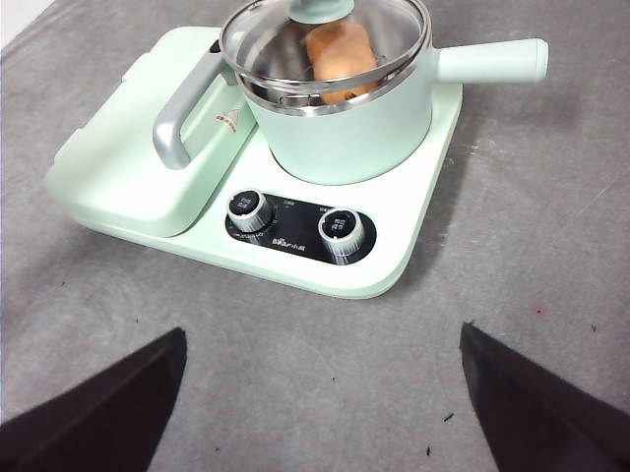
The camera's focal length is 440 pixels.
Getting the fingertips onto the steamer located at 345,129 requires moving 1 inch to the right, 1 inch up and 9 inches forward.
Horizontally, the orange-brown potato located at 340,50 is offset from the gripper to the right.
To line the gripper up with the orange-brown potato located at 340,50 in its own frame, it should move 1 inch right and 3 inches up.
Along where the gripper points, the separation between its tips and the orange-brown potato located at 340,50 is 10 inches.
